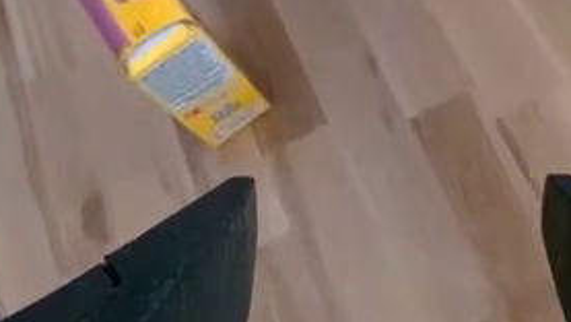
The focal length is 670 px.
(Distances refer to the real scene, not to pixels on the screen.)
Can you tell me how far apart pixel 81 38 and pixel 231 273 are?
1.339 feet

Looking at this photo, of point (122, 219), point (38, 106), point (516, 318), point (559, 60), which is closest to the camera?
point (516, 318)

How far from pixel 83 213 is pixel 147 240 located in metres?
0.361

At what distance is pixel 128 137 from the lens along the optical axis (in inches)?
17.14

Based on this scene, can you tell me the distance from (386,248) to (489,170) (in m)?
0.073

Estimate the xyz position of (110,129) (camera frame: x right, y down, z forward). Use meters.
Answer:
(-0.111, -0.022, 0.440)

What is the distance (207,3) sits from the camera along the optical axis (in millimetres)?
448

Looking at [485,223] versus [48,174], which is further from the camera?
[48,174]

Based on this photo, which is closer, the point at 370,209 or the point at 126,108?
the point at 370,209

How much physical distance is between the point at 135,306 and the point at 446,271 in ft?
1.039

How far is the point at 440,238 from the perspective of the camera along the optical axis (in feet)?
1.212

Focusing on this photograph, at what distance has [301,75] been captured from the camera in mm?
417

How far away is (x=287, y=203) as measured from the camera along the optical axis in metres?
0.397

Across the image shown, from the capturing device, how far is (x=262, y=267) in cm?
39.1

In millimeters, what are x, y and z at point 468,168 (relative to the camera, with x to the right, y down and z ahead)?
(105, 4, 375)

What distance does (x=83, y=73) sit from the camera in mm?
457

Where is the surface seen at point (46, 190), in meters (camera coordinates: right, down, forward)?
(-0.149, 0.018, 0.440)

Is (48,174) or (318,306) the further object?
(48,174)

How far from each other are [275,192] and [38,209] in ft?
0.503

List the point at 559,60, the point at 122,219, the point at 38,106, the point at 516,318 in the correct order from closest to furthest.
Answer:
the point at 516,318, the point at 559,60, the point at 122,219, the point at 38,106

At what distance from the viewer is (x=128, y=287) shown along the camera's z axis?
72 mm

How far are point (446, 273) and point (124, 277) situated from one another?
312 mm

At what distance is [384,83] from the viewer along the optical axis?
0.401 m
